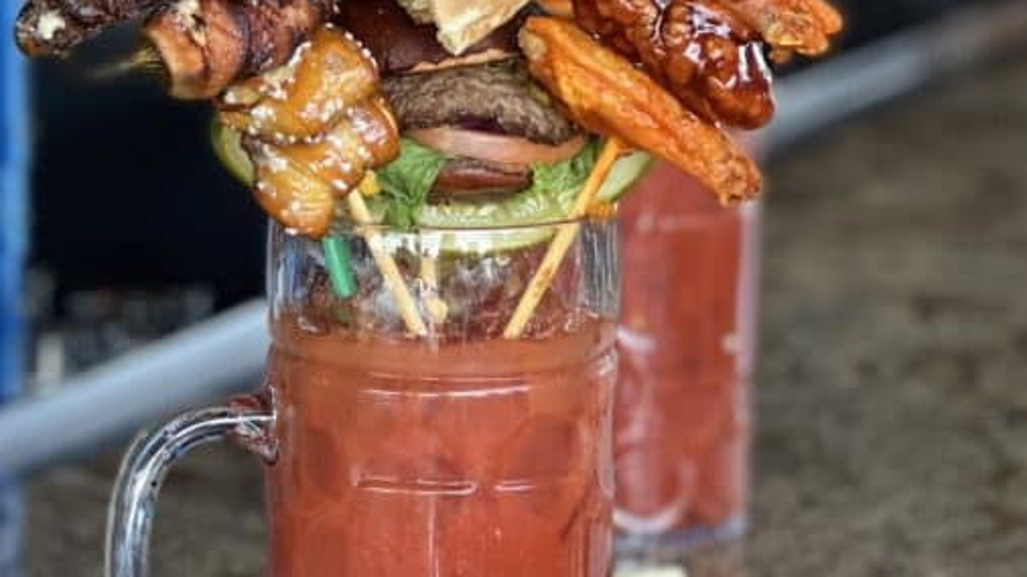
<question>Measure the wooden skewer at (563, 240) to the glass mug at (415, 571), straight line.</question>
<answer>roughly 10.5 cm</answer>
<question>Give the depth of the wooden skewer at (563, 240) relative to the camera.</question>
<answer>roughly 139.8 cm</answer>
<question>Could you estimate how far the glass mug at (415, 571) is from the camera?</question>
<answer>roughly 140.6 cm</answer>
